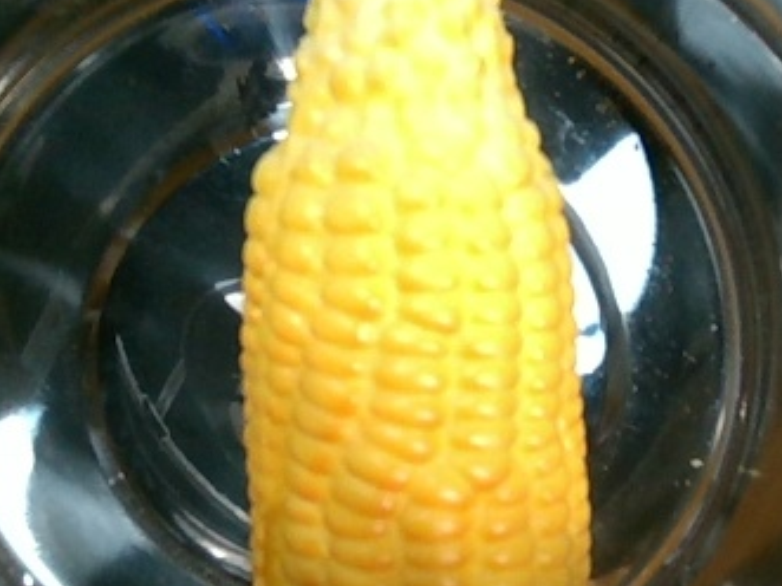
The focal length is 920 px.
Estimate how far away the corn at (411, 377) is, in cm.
12.3
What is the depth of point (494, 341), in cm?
11.4
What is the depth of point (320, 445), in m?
0.116
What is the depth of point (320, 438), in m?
0.116
